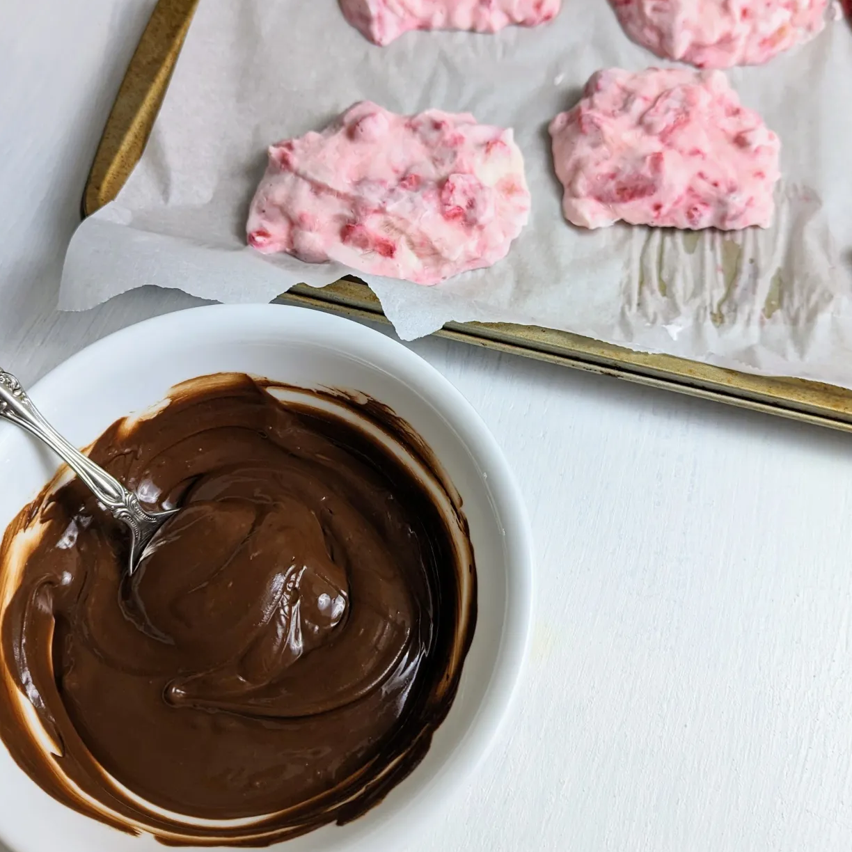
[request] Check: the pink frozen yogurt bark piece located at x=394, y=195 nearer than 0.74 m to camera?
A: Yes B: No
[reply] A
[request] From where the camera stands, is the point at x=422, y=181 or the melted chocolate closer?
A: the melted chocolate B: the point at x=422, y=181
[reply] A
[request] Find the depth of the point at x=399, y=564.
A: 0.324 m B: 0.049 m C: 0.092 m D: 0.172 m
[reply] A
